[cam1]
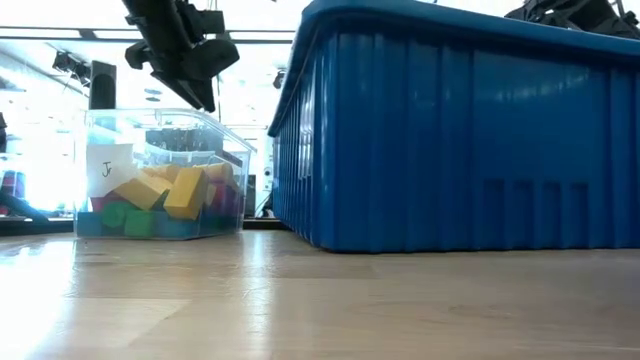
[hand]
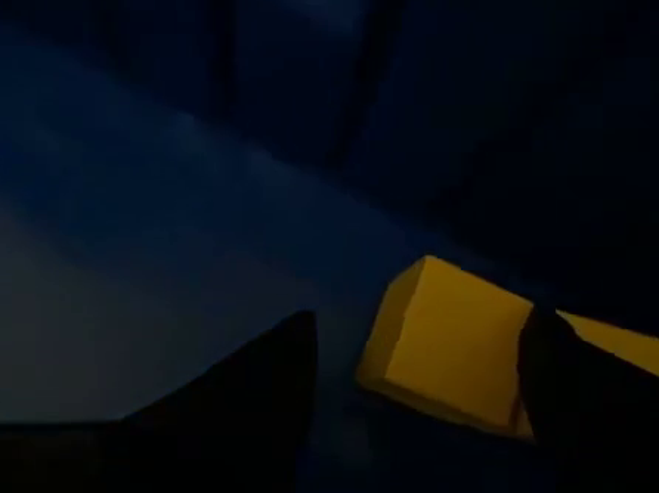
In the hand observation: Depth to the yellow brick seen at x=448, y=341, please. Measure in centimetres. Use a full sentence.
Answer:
The camera depth at the yellow brick seen at x=448, y=341 is 10.1 cm.
